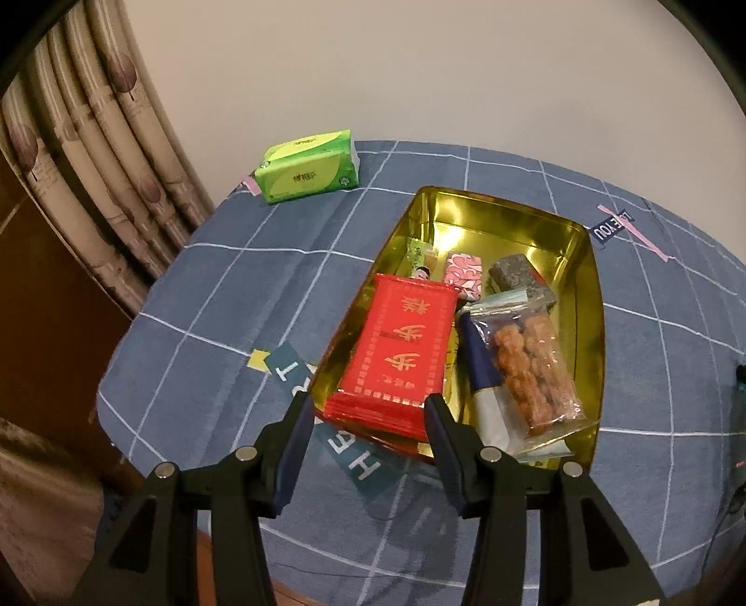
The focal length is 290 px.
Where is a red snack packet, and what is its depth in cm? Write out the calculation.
Location: (397, 362)
Edges: (356, 344), (444, 365)
Span in the image = √((444 - 356)² + (365 - 344)²) = 90 px
Actual span ≈ 5.0 cm
Depth = focal length × actual span / span in the image = 290 × 5.0 / 90 = 16.1 cm
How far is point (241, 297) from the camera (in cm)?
27.8
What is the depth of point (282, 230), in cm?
32.9
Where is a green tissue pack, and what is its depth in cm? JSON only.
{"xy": [320, 162], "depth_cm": 32.1}
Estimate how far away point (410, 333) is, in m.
0.166
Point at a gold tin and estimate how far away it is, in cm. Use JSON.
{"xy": [490, 228], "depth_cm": 26.8}
